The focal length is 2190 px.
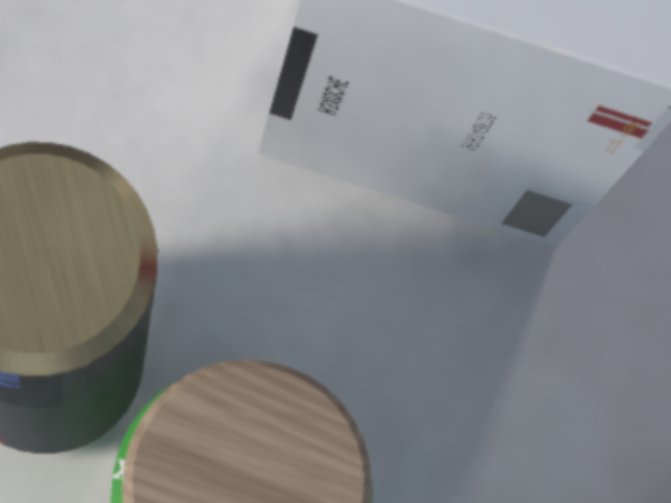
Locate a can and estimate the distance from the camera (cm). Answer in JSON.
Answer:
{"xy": [39, 293], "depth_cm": 48.2}

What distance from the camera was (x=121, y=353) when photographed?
50.0 cm

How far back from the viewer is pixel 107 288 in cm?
48.4

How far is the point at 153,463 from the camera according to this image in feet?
1.600

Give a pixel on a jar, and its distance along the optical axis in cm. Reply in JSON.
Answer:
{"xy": [238, 498], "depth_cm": 48.8}

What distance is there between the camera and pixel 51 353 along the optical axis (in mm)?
480

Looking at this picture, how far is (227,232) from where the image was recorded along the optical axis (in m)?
0.628

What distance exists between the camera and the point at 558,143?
548 millimetres

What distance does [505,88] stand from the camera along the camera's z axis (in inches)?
20.52

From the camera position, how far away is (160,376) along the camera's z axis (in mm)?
616
